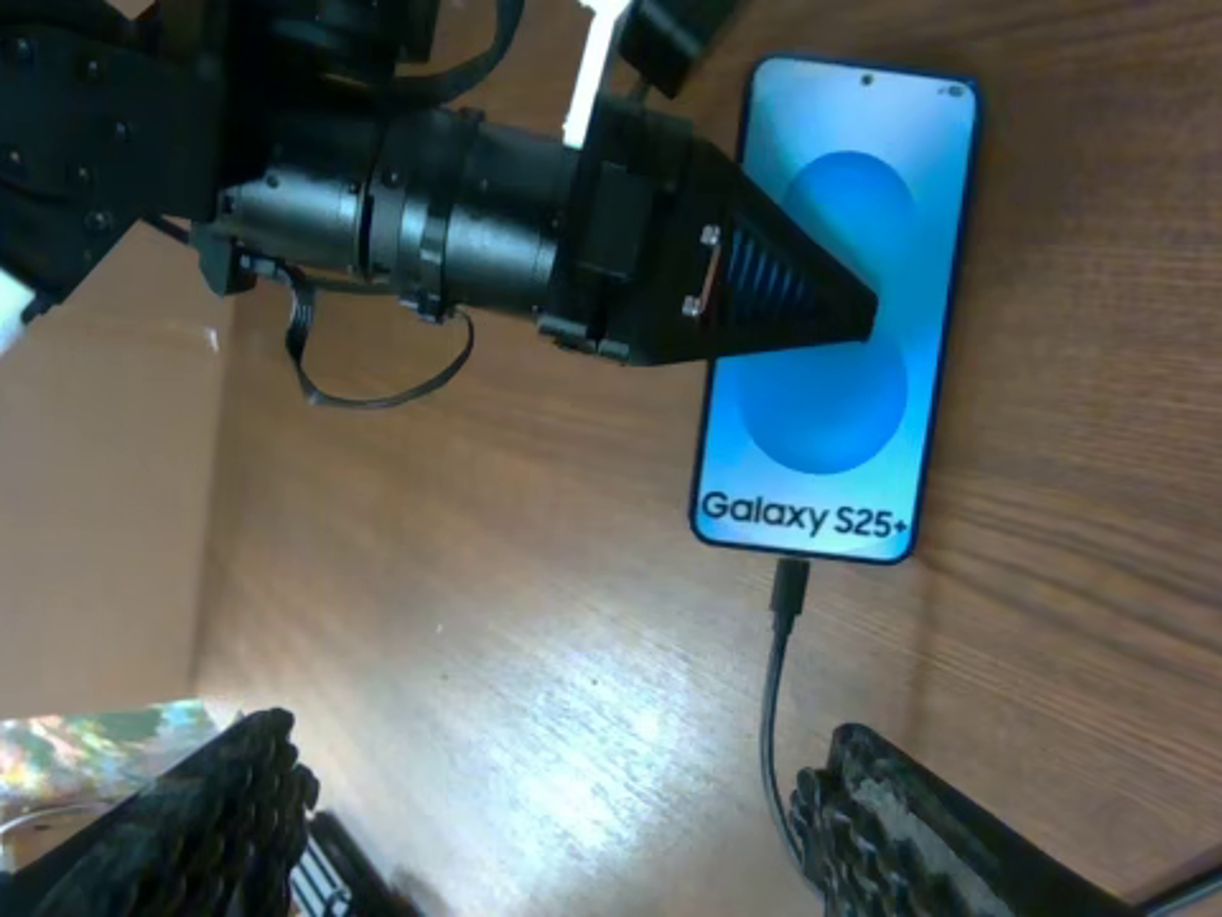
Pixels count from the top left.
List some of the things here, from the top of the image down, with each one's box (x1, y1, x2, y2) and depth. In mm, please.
1. blue smartphone: [690, 56, 980, 563]; 277 mm
2. black charging cable: [759, 558, 817, 892]; 310 mm

